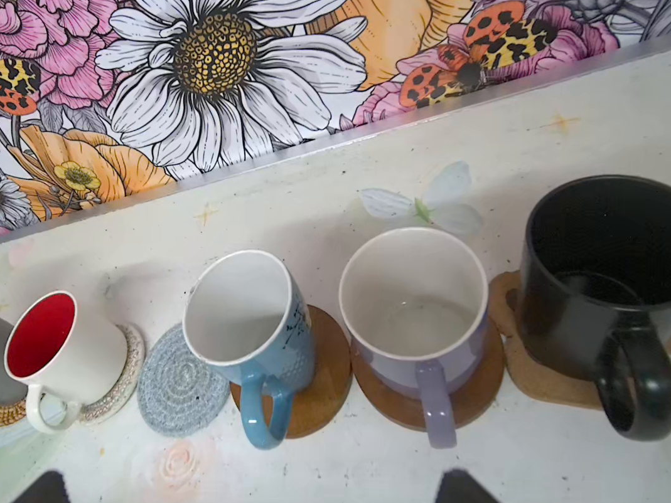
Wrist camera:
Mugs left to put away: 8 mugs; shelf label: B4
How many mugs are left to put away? There are 8 mugs left to put away.
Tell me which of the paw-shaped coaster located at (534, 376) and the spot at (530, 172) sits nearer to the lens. The paw-shaped coaster located at (534, 376)
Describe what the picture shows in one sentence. Several mugs in different colors sit on coasters in a line on a pale surface, with a bright pattern of flowers and ladybugs behind them.
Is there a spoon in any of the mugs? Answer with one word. No
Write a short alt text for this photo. A row of mugs and coasters on a white painted surface beside a colorful floral print.
